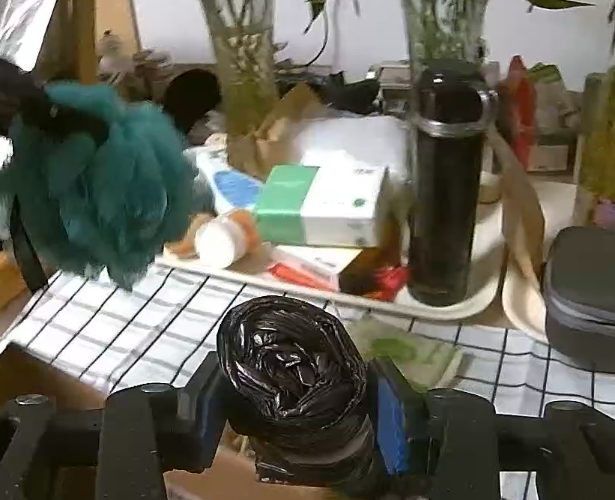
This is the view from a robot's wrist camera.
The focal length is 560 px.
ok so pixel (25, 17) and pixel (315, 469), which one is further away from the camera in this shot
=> pixel (25, 17)
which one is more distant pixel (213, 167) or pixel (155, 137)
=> pixel (213, 167)
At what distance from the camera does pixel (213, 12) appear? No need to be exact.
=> about 655 mm
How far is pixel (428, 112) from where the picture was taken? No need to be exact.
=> about 462 mm
